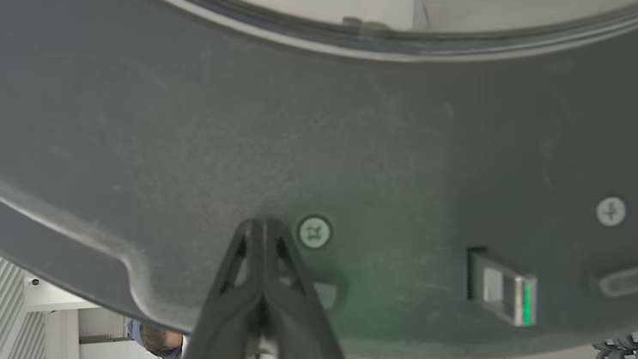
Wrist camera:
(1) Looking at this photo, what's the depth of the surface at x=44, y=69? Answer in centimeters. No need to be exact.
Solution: ~10 centimeters
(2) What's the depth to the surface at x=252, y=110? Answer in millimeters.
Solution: ~111 millimeters
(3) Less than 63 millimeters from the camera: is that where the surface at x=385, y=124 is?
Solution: no
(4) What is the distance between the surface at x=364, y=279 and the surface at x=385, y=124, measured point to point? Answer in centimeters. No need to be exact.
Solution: ~4 centimeters
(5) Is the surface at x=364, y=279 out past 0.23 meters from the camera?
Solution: no
